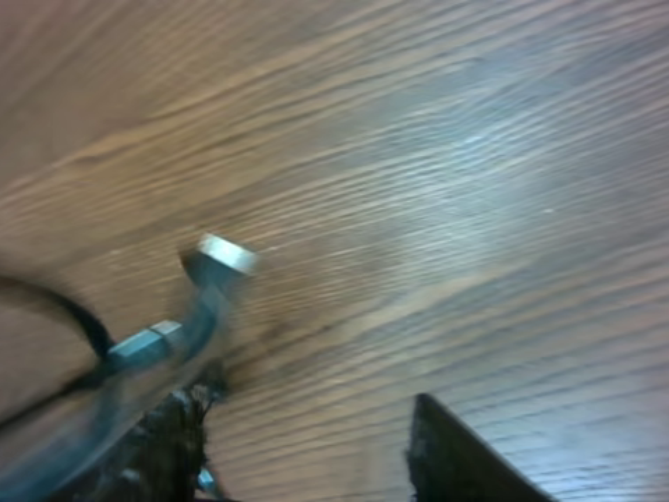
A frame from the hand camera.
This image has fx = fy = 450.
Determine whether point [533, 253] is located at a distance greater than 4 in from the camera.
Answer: Yes
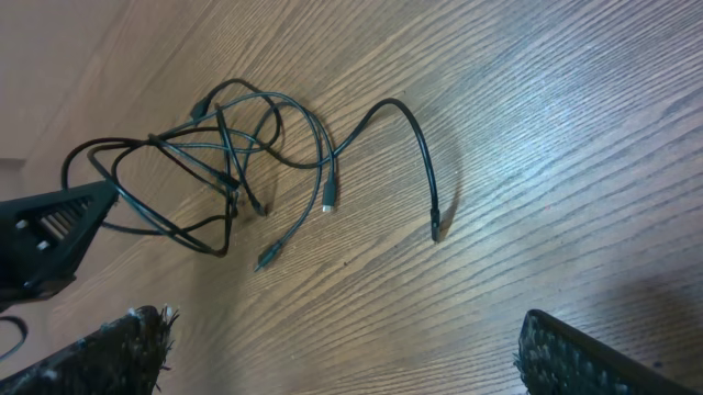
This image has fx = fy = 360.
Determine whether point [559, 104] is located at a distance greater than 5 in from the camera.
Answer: Yes
